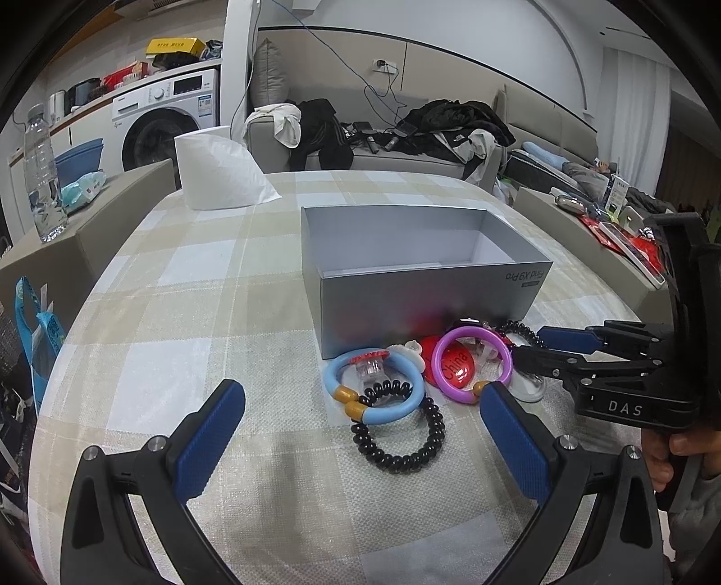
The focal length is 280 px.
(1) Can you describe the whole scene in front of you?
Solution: A table with a checked cloth stands in a lived-in room, with a box and a cluster of rings, beaded loops and other small items on it. A hand at the right holds a black gripper near the items, and your own gripper jaws are at the bottom of the view. Behind the table are a sofa with clothes piled on it and a washing machine.
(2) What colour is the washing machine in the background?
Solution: The washing machine is white with a dark round door.
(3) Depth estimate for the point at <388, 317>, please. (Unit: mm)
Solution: The point at <388, 317> sits 164 millimetres from the camera.
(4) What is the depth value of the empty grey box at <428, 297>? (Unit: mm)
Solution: Looking through the camera, the empty grey box at <428, 297> is about 163 millimetres away.
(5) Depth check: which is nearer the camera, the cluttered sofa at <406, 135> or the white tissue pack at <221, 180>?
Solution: Out of the cluttered sofa at <406, 135> and the white tissue pack at <221, 180>, closest to the camera is the white tissue pack.
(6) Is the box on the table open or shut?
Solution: The box is open at the top.
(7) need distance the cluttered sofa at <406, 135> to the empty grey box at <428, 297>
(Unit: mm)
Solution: A straight line from the cluttered sofa at <406, 135> to the empty grey box at <428, 297> would be 1385 millimetres long.
